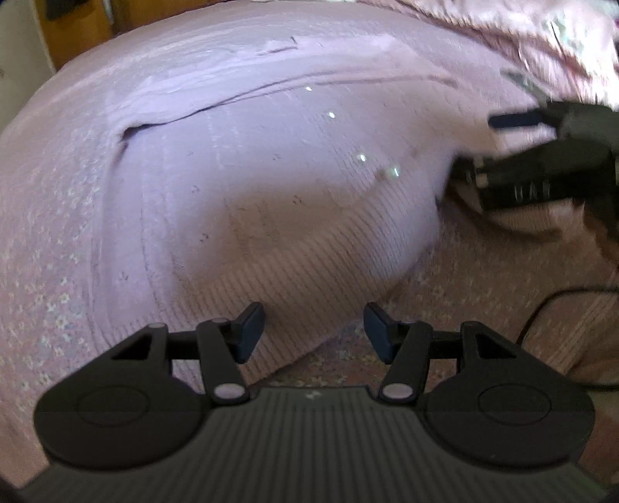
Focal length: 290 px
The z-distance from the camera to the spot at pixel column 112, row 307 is 139 mm.
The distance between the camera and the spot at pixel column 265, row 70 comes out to 321 mm.
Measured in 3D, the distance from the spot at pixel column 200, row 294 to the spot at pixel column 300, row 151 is 134 mm.
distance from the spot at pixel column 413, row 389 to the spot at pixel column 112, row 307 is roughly 166 mm
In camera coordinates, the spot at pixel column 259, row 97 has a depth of 275 mm.
